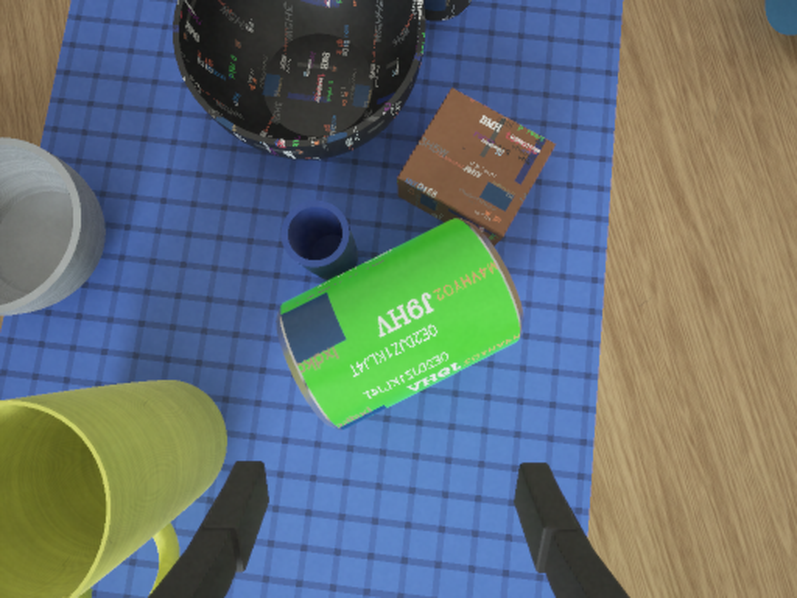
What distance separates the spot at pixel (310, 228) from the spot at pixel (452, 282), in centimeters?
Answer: 9.6
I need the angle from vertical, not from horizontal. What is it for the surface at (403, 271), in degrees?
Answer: 58
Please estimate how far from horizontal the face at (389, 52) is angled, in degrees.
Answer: 46
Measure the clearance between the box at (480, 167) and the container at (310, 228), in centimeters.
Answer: 4.0
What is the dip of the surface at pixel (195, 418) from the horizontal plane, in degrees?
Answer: 88
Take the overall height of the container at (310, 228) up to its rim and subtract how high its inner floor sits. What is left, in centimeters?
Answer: 5.1
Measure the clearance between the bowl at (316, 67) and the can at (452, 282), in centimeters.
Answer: 6.2
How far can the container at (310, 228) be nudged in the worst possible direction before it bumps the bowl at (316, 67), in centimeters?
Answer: 3.0
